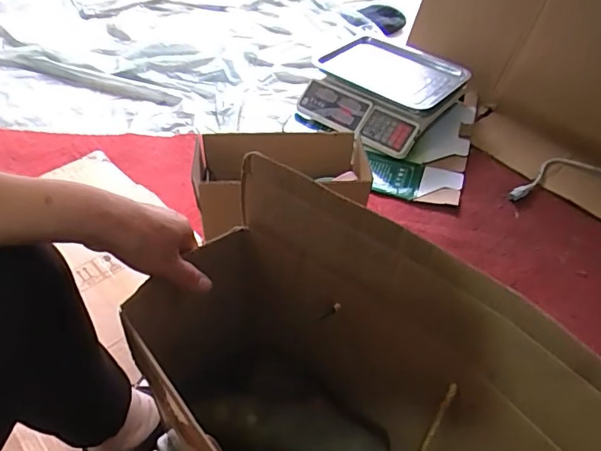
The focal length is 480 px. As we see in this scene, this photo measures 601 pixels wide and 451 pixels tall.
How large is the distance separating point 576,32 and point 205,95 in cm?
99.9

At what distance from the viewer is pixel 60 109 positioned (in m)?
1.297

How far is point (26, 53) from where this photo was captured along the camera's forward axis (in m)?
1.453

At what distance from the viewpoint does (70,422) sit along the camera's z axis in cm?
49.0

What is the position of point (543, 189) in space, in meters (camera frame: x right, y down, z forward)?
(0.566, -0.084, 1.125)

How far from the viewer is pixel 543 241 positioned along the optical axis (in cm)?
100.6

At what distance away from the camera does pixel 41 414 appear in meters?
0.469

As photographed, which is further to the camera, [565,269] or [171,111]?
[171,111]

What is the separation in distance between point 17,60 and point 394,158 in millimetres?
1165

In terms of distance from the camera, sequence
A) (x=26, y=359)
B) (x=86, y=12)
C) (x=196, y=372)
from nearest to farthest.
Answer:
1. (x=26, y=359)
2. (x=196, y=372)
3. (x=86, y=12)

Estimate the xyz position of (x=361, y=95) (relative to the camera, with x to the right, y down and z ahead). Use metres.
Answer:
(0.152, -0.323, 1.203)

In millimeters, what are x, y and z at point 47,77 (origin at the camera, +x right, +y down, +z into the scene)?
(-749, -437, 1434)

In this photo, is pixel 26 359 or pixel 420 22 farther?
pixel 420 22

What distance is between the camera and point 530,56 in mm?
1255

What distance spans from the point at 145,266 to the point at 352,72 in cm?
114.6

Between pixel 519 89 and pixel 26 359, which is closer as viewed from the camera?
pixel 26 359

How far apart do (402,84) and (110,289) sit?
913 mm

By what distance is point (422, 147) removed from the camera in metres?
1.218

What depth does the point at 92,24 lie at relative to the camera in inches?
67.06

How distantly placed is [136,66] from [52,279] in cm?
115.2

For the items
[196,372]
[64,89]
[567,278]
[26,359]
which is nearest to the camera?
[26,359]

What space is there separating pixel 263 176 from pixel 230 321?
0.199 meters

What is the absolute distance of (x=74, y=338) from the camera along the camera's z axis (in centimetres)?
45.0
